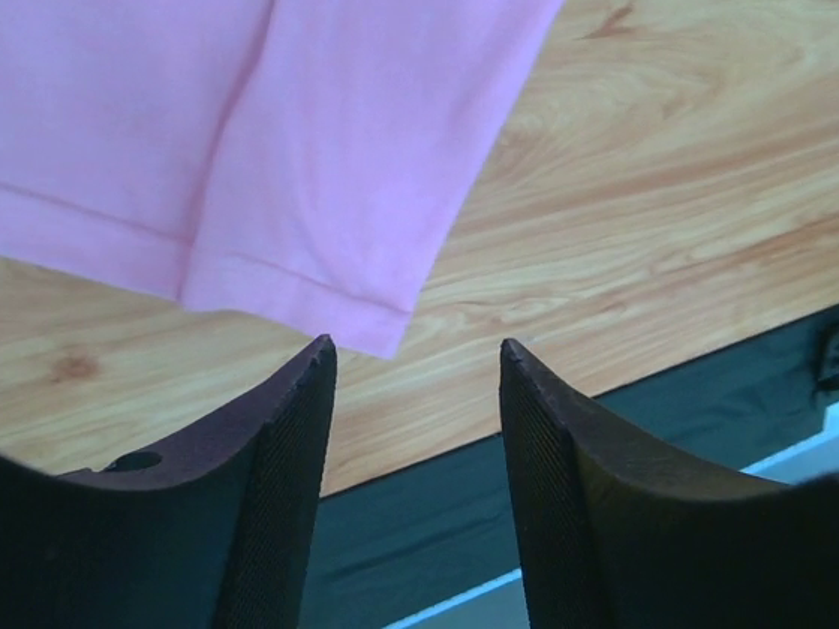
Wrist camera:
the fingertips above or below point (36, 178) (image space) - Below.
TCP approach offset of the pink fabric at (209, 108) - 9.7 centimeters.
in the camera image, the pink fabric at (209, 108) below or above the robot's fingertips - Above.
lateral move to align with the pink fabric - Left: 7.5 centimeters.
